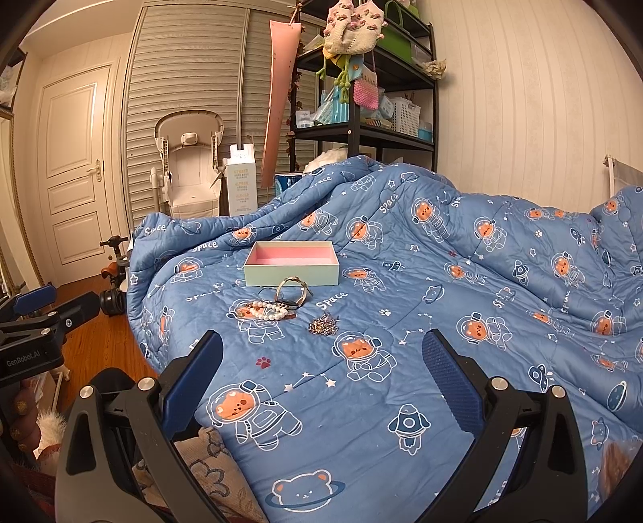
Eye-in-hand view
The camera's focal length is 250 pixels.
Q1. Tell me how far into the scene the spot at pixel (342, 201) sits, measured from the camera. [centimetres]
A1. Approximately 68.3 centimetres.

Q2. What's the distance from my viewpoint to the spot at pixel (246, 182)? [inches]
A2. Close to 35.4 inches.

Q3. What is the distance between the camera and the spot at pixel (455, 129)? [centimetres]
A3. 123.9 centimetres.

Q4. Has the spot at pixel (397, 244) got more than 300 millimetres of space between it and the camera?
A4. Yes

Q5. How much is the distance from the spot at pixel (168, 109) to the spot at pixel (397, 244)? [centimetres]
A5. Straight line: 169.8 centimetres.

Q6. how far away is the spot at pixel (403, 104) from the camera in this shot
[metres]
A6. Its depth is about 1.111 metres.

